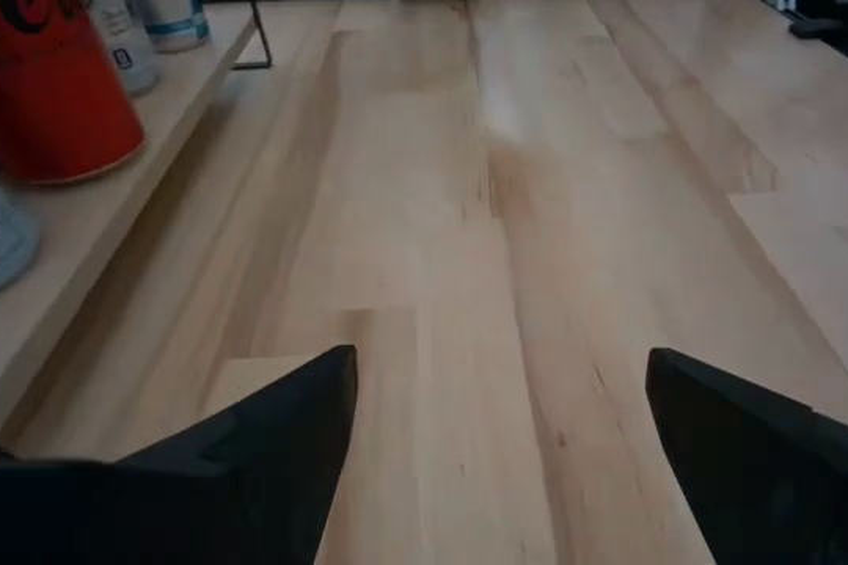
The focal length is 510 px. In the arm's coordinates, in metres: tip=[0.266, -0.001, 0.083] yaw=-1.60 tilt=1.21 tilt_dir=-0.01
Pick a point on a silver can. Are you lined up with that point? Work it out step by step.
Silver can: at (123, 49)
Where the gripper would land if it went straight down: (510, 551)
Gap right in the image ≈ -0.222 m
Gap up in the image ≈ 0.254 m
Image right, in the arm's axes = (cos(yaw), sin(yaw)) = (cos(-1.60), sin(-1.60)) = (-0.029, -1.000)
Image up, in the arm's axes = (-sin(yaw), cos(yaw)) = (1.000, -0.029)
Move = gap right * image right + gap up * image up = -0.222 * (-0.029, -1.000) + 0.254 * (1.000, -0.029) = (0.260, 0.215) m
Target = tip + move = (0.266, -0.001) + (0.260, 0.215) = (0.526, 0.214) m
Distance to move = sqrt(0.260^2 + 0.215^2) = 0.337 m
Lined up (within 0.02 m)? 0.337 >= 0.02, so no
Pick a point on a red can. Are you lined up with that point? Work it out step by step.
Red can: at (49, 112)
Where the gripper would land if it went straight down: (510, 551)
Gap right in the image ≈ -0.196 m
Gap up in the image ≈ 0.147 m
Image right, in the arm's axes = (cos(yaw), sin(yaw)) = (cos(-1.60), sin(-1.60)) = (-0.029, -1.000)
Image up, in the arm's axes = (-sin(yaw), cos(yaw)) = (1.000, -0.029)
Move = gap right * image right + gap up * image up = -0.196 * (-0.029, -1.000) + 0.147 * (1.000, -0.029) = (0.153, 0.192) m
Target = tip + move = (0.266, -0.001) + (0.153, 0.192) = (0.419, 0.191) m
Distance to move = sqrt(0.153^2 + 0.192^2) = 0.246 m
Lined up (within 0.02 m)? 0.246 >= 0.02, so no
